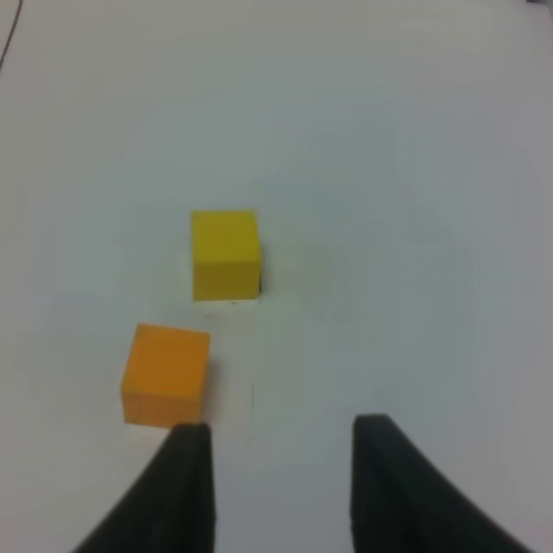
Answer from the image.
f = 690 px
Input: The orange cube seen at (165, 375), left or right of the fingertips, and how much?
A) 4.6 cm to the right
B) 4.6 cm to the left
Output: B)
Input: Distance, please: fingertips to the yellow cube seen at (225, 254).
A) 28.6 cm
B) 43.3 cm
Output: A)
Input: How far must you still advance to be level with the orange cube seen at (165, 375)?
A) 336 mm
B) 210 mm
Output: B)
